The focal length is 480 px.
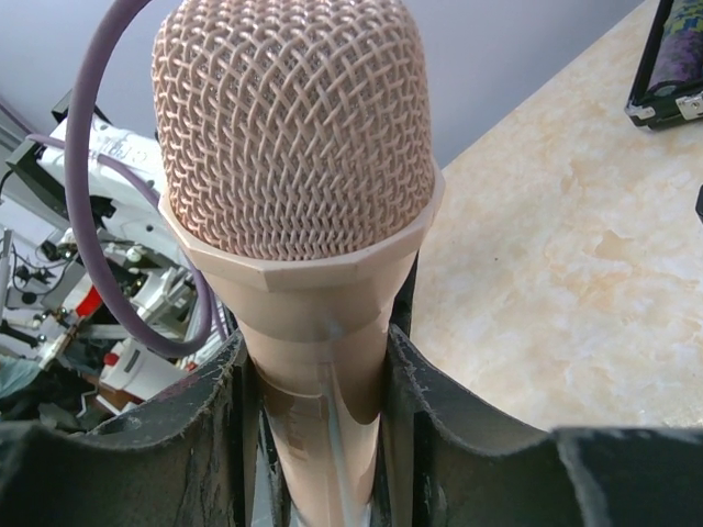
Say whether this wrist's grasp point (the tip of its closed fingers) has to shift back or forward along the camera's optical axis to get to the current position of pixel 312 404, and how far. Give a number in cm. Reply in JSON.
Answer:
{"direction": "back", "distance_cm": 3.6}

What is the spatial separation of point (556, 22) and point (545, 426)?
56.0cm

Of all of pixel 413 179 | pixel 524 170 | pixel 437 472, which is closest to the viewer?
pixel 437 472

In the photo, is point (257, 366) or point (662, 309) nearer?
point (257, 366)

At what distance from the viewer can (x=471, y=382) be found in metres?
0.452

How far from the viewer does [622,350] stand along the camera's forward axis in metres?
0.365

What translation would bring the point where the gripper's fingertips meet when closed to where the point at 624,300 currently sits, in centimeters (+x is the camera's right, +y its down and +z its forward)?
(22.9, 0.8, 24.0)

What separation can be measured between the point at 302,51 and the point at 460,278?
19.82 inches

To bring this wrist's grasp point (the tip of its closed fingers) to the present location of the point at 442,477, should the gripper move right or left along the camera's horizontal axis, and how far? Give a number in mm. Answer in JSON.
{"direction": "right", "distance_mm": 20}

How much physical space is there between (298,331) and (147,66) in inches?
27.71

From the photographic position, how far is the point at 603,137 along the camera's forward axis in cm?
51.6

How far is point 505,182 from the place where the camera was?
1.948 ft

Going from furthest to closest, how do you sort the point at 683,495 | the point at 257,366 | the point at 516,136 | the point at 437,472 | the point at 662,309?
1. the point at 516,136
2. the point at 662,309
3. the point at 257,366
4. the point at 437,472
5. the point at 683,495

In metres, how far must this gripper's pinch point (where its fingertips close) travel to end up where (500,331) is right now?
0.353

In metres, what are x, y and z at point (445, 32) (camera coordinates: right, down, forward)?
(0.130, -0.322, 0.664)

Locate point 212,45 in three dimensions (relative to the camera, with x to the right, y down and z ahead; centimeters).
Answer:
(-2.0, -3.2, 6.9)

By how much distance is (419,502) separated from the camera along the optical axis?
0.244 feet

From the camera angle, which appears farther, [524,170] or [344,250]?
[524,170]

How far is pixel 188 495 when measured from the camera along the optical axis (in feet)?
0.198

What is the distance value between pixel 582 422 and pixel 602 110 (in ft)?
1.197

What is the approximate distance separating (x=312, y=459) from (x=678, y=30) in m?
0.540

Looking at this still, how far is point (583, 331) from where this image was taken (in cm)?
39.8

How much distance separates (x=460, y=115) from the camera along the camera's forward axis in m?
0.736

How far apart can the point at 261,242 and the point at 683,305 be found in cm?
37.7

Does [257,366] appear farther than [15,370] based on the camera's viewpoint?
No

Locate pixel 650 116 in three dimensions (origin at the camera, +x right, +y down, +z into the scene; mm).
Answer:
(279, -137, 448)

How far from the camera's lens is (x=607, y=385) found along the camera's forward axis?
1.174 feet
